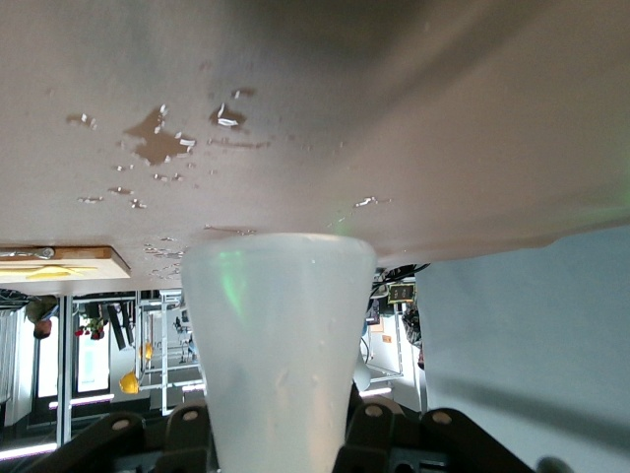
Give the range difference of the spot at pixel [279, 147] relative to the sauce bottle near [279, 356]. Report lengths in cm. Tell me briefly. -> About 10.5 cm further away.
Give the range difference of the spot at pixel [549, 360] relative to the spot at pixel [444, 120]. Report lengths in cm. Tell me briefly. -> About 125.4 cm further away.
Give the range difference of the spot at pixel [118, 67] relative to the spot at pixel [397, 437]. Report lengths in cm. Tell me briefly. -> About 2.6 cm further away.
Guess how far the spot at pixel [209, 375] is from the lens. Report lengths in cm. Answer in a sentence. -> It's 11.3 cm away.
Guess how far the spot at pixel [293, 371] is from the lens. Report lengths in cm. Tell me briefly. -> About 10.5 cm from the camera.
